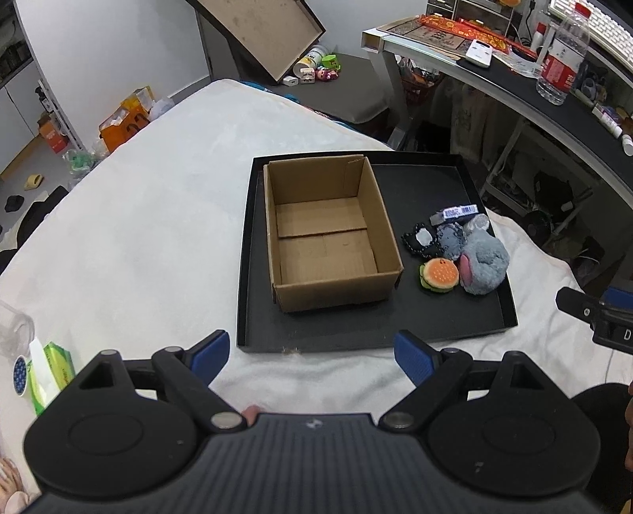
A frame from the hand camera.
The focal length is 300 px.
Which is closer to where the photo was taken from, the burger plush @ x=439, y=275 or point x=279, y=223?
burger plush @ x=439, y=275
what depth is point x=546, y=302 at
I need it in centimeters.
38.5
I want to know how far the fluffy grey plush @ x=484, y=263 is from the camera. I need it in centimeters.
37.1
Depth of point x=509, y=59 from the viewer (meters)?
0.386
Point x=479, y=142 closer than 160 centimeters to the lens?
Yes.
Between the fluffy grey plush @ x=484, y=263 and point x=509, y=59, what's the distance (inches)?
17.3
